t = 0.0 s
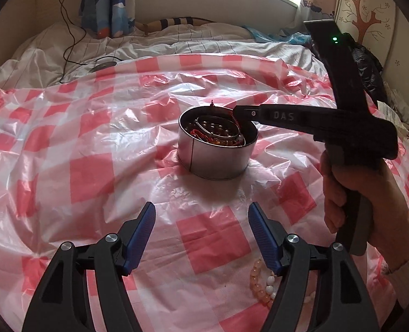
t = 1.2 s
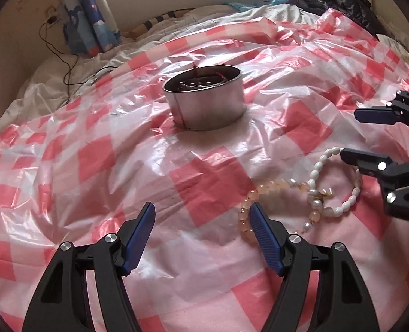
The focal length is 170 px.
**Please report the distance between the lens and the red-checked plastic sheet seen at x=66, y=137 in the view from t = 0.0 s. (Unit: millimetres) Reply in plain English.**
From where the picture was taken, the red-checked plastic sheet seen at x=66, y=137 in the view from t = 0.0 s is about 186 mm away.

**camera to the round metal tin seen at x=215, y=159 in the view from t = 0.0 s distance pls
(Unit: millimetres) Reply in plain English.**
The range from the camera to the round metal tin seen at x=215, y=159 in the view from t = 0.0 s is 178 mm.

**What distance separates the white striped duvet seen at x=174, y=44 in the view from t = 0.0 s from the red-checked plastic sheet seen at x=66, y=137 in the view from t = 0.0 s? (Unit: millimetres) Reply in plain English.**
Straight-line distance, the white striped duvet seen at x=174, y=44 in the view from t = 0.0 s to the red-checked plastic sheet seen at x=66, y=137 in the view from t = 0.0 s: 545 mm.

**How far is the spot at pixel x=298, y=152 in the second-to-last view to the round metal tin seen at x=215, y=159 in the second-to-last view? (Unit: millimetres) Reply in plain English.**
The 3D distance between the spot at pixel x=298, y=152 in the second-to-last view and the round metal tin seen at x=215, y=159 in the second-to-last view comes to 140 mm.

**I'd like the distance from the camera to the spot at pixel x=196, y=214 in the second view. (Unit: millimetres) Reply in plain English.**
The distance between the lens and the spot at pixel x=196, y=214 in the second view is 129 mm.

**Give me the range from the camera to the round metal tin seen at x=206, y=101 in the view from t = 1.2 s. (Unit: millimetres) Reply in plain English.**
Measured from the camera, the round metal tin seen at x=206, y=101 in the view from t = 1.2 s is 163 mm away.

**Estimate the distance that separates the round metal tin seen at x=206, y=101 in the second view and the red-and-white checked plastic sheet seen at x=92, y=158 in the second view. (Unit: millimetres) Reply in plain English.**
Straight-line distance, the round metal tin seen at x=206, y=101 in the second view to the red-and-white checked plastic sheet seen at x=92, y=158 in the second view: 150 mm.

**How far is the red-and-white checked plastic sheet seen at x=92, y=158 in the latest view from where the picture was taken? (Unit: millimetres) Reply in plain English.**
The red-and-white checked plastic sheet seen at x=92, y=158 in the latest view is at a depth of 172 mm.

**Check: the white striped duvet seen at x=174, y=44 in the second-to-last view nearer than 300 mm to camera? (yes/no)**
No

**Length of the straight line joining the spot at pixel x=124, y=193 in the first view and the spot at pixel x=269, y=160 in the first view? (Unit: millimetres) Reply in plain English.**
The spot at pixel x=124, y=193 in the first view and the spot at pixel x=269, y=160 in the first view are 187 mm apart.

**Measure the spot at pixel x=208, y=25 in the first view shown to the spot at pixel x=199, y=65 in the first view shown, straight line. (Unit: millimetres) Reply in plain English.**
The segment joining the spot at pixel x=208, y=25 in the first view shown and the spot at pixel x=199, y=65 in the first view shown has a length of 573 mm.

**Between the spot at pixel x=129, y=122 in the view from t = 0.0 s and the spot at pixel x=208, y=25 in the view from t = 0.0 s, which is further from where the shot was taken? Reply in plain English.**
Between the spot at pixel x=208, y=25 in the view from t = 0.0 s and the spot at pixel x=129, y=122 in the view from t = 0.0 s, the object deeper in the scene is the spot at pixel x=208, y=25 in the view from t = 0.0 s.

